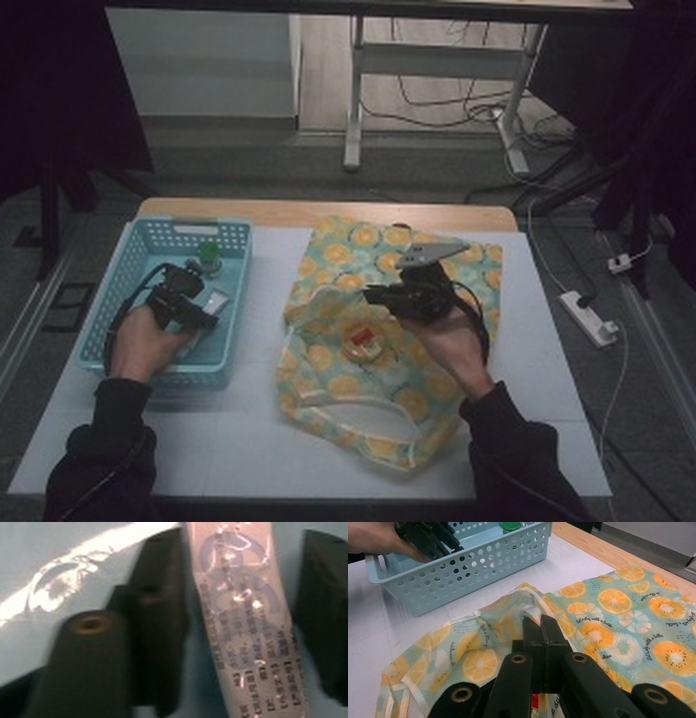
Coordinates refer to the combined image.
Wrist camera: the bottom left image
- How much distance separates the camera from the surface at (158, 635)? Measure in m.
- 0.078 m.
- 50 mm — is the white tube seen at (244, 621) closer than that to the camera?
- No.
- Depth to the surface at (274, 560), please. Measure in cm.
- 9.2 cm.
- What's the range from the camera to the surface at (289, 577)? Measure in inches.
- 4.2 in.
